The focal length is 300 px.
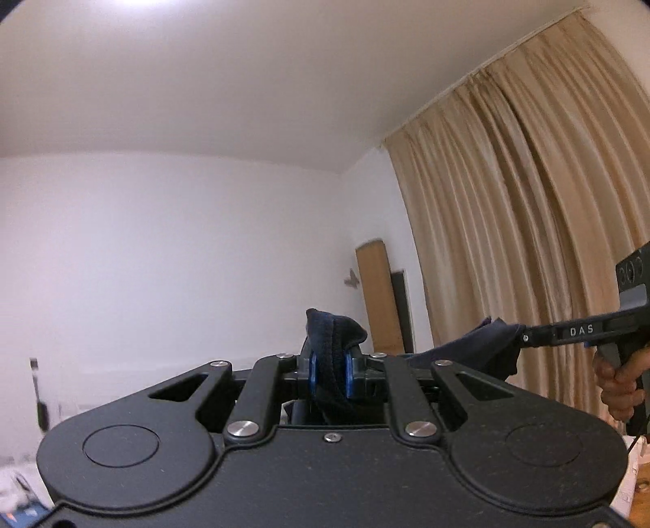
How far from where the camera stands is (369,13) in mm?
1144

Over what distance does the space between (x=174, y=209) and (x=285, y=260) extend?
92.5 cm

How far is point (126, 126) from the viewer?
5.040 feet

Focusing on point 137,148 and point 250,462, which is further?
point 137,148

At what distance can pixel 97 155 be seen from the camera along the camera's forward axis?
160.7 centimetres

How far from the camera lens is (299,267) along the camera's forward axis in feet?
7.635

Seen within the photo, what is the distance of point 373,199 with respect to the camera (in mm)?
2465

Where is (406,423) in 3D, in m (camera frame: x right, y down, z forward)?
(0.017, 0.037, 0.062)

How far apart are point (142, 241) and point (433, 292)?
2.000 m

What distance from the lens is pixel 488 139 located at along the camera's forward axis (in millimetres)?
1554

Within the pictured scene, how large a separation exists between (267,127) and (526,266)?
1.894 m

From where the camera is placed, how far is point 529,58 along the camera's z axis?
1.190m

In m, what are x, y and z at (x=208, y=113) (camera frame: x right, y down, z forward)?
(-0.821, -1.010, 1.689)

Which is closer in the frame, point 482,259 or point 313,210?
point 482,259

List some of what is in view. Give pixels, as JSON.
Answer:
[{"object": "dark navy garment", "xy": [333, 337]}, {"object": "cloth", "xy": [479, 349]}]

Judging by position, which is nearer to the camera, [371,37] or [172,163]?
[371,37]

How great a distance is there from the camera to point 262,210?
2.277m

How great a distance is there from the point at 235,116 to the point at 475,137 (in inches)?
61.95
